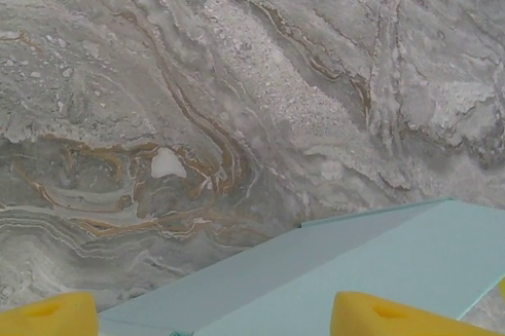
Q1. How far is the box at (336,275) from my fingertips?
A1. About 0.054 m straight-line.

